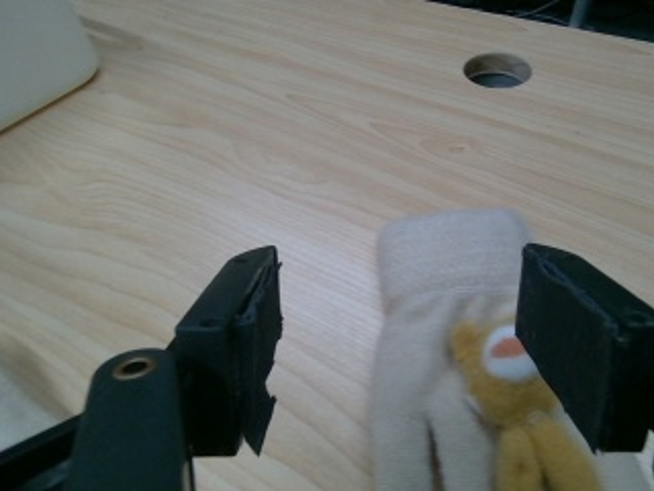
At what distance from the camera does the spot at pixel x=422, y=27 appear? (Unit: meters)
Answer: 0.375 m.
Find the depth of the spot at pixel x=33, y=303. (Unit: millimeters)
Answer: Maybe 243 mm.
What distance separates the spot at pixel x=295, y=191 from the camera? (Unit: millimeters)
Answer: The depth is 270 mm.
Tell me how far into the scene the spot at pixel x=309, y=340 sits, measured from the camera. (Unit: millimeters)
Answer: Approximately 206 mm.
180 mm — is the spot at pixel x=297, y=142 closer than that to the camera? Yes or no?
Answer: No
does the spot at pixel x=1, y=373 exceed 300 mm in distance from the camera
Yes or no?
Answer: No
